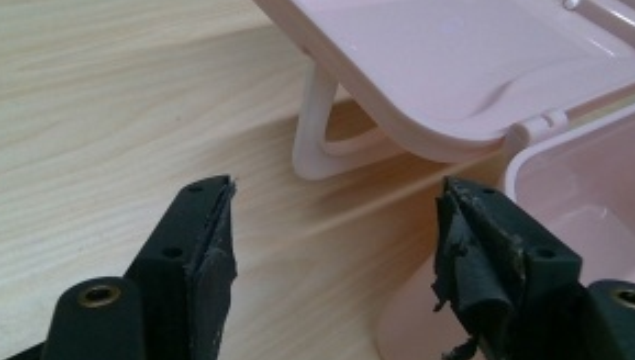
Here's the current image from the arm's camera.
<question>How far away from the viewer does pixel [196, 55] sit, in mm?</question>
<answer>Roughly 320 mm.</answer>
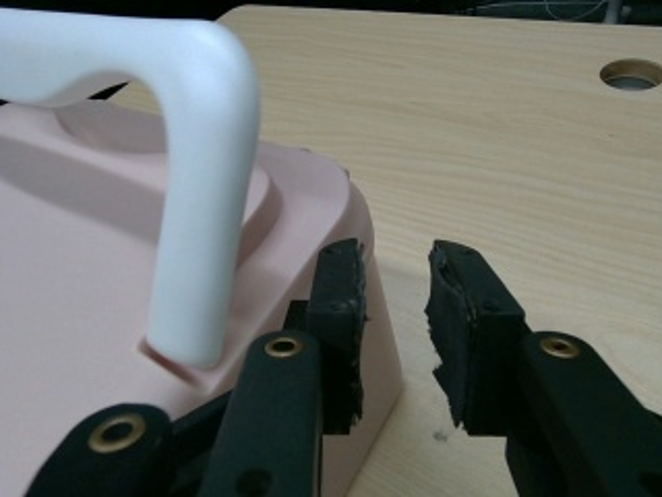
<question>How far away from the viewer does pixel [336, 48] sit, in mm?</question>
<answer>Roughly 513 mm.</answer>
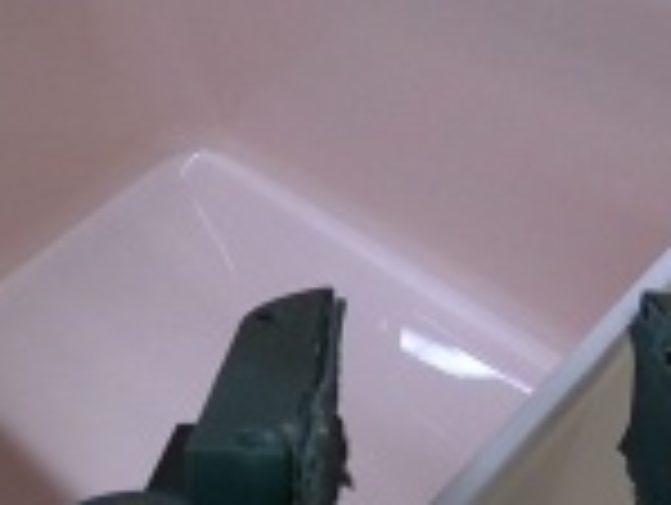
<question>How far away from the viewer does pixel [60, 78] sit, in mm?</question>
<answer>Roughly 290 mm.</answer>
